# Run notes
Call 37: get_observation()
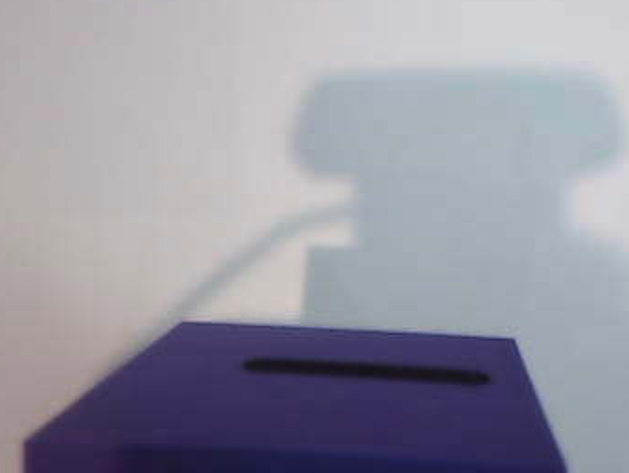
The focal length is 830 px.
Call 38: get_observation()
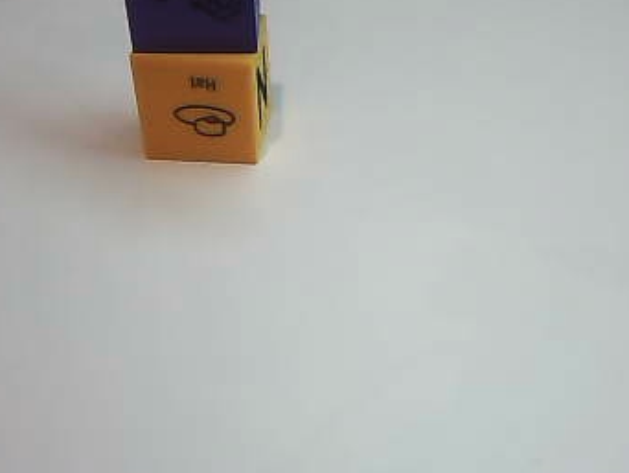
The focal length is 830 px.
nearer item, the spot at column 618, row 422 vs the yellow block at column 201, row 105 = spot at column 618, row 422
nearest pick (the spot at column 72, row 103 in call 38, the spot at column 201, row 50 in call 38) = spot at column 201, row 50 in call 38
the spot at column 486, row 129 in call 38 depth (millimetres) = 404
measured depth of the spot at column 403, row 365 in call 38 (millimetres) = 281
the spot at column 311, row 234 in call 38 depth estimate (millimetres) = 339
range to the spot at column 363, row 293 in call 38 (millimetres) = 310
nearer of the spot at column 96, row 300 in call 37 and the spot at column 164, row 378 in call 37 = spot at column 164, row 378 in call 37
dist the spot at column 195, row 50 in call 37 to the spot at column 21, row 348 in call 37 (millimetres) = 93
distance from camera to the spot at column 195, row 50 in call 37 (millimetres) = 233
